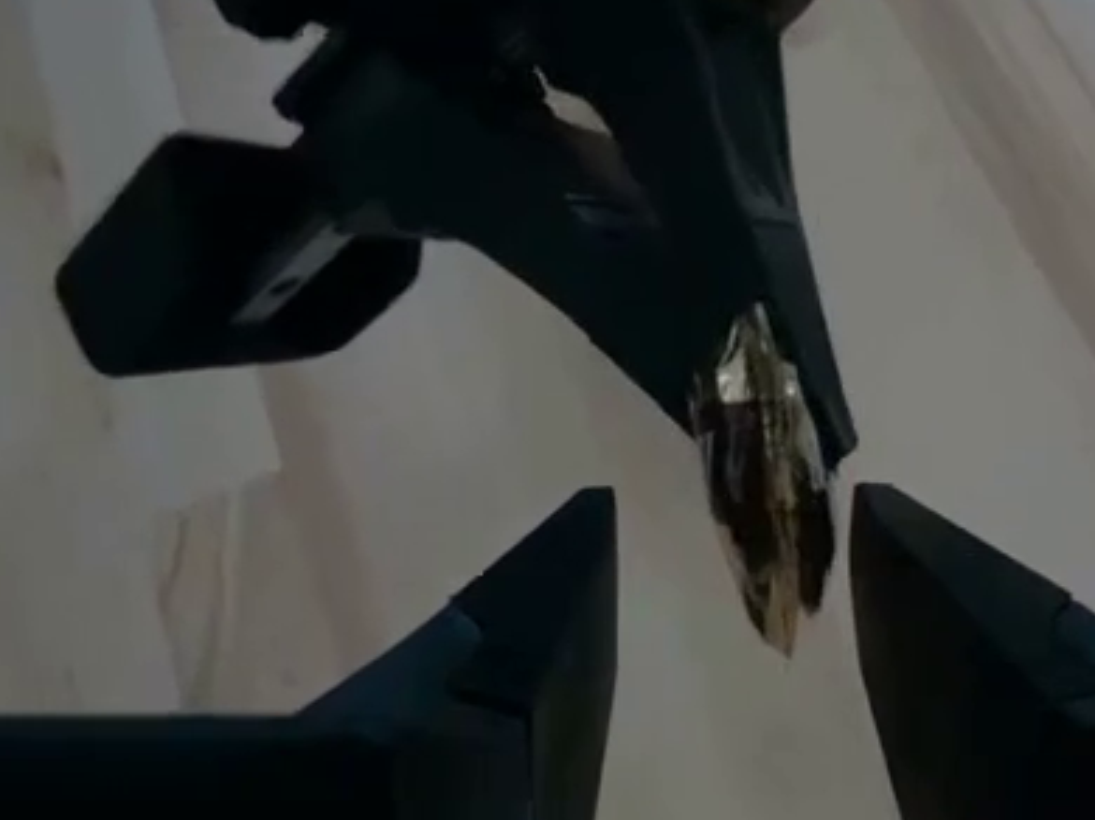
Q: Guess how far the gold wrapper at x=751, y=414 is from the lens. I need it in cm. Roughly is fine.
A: 11 cm
